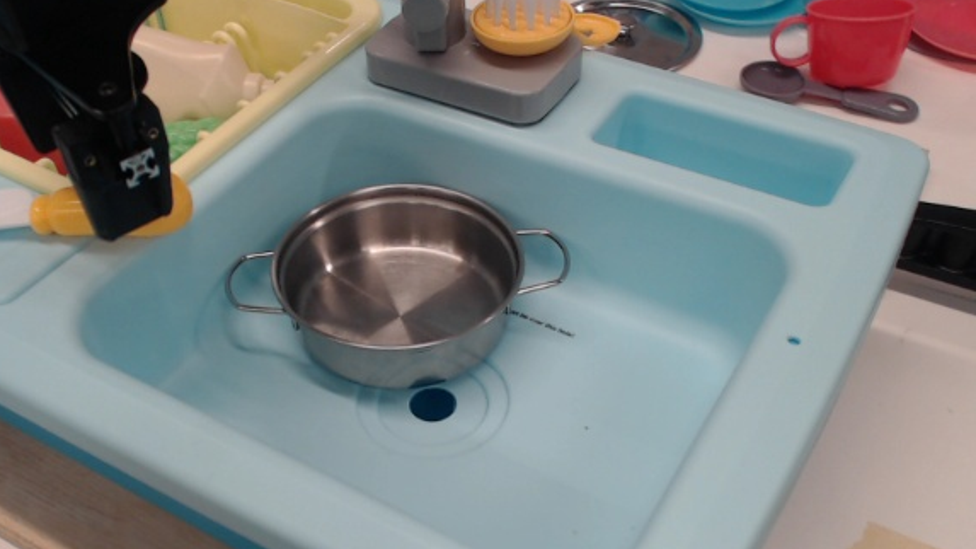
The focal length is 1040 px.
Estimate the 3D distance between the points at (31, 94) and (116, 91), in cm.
8.7
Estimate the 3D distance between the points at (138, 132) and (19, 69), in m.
0.071
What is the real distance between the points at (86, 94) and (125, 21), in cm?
3.2
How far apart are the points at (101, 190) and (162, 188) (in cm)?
2.5
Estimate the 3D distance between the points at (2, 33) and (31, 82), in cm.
5.2
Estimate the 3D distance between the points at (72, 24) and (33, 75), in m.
0.058
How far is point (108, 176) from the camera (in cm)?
30.2
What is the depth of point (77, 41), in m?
0.292
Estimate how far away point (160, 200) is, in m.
0.333
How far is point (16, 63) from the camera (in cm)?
33.7
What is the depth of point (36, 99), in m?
0.350
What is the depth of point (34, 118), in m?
0.355
